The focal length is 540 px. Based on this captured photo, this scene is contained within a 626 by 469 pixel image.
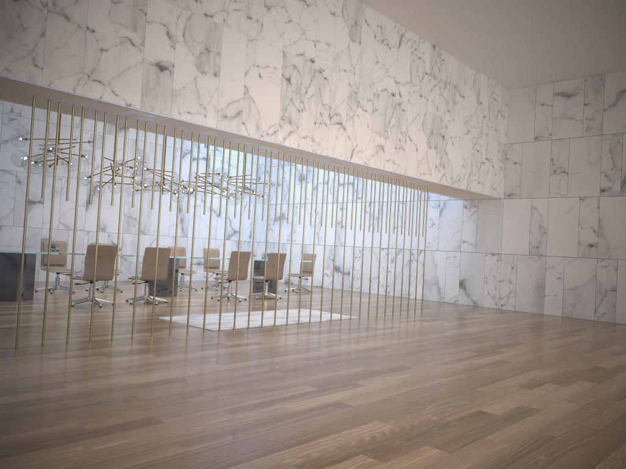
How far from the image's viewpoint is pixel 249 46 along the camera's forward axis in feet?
22.4

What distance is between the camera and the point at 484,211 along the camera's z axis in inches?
496

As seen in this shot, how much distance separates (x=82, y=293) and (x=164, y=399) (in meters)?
7.59

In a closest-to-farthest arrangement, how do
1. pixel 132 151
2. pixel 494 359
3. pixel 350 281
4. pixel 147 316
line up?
1. pixel 494 359
2. pixel 147 316
3. pixel 132 151
4. pixel 350 281

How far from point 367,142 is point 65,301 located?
225 inches

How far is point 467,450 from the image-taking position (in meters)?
3.14

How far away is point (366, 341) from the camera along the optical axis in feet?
22.4

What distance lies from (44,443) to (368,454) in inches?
68.8

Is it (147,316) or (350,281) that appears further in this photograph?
(350,281)

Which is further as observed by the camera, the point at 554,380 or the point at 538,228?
the point at 538,228

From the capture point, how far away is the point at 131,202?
563 inches

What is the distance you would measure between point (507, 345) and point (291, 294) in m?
6.78

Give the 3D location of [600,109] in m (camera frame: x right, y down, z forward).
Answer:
(5.84, -2.54, 11.02)

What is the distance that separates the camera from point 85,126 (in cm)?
1338

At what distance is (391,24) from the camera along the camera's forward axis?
29.6ft

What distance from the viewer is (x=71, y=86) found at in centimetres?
525

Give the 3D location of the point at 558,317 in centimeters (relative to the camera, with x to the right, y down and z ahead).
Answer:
(505, 170, 1116)

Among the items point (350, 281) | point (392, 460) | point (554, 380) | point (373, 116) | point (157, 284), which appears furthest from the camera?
point (350, 281)

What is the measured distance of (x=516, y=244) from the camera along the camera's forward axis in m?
12.0

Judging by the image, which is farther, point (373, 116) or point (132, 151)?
point (132, 151)

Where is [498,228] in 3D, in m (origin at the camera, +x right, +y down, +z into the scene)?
(4.23, -0.15, 12.35)

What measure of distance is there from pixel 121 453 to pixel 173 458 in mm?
278

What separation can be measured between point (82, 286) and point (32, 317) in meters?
5.12
